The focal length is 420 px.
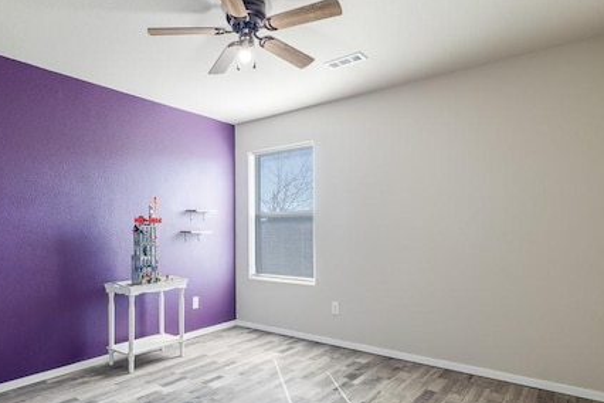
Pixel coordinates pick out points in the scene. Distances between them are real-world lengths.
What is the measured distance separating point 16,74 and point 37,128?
416mm

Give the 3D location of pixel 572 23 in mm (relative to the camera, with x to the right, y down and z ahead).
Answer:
(1684, -1117, 2946)

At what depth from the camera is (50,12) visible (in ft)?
7.86

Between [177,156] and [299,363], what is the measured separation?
2414 millimetres

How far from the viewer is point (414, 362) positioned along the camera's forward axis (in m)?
3.73

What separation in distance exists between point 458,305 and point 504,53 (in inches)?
77.7

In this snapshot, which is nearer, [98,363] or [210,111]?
[98,363]

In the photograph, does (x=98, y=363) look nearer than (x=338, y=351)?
Yes

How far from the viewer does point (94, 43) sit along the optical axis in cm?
282

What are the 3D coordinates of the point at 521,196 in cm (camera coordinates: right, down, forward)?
(161, -3, 335)

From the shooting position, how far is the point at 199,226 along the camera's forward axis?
4.55m

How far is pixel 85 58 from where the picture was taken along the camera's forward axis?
305cm

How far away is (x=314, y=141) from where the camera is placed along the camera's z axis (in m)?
4.50

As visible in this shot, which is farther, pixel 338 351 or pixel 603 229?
pixel 338 351

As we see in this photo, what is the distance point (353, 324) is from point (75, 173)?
2.93 m

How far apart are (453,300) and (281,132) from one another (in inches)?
97.1

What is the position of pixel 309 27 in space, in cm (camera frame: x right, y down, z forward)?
(3, -112, 280)

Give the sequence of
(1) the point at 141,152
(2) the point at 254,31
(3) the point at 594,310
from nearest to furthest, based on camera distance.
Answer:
1. (2) the point at 254,31
2. (3) the point at 594,310
3. (1) the point at 141,152

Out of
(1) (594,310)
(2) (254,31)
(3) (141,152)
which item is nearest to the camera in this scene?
(2) (254,31)

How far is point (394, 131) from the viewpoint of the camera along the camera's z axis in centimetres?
398

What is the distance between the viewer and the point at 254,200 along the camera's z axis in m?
5.03

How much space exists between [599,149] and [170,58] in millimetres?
3062

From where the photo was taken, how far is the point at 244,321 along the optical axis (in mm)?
4902
